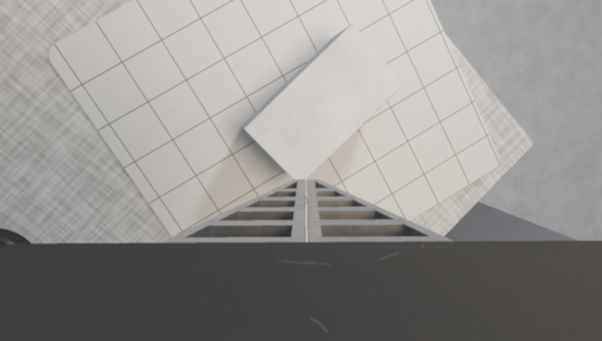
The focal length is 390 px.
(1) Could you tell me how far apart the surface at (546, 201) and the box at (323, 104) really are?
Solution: 142.5 centimetres
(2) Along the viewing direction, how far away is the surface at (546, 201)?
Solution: Approximately 146.3 centimetres.
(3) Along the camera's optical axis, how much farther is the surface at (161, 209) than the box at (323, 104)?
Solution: Close to 7.2 centimetres.
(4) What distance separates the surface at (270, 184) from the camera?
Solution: It's about 46.0 centimetres away.
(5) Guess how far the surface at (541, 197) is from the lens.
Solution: 145.6 centimetres.
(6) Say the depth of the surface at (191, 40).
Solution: 42.1 centimetres, roughly.
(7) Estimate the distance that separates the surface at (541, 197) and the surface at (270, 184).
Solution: It's about 136.5 centimetres.
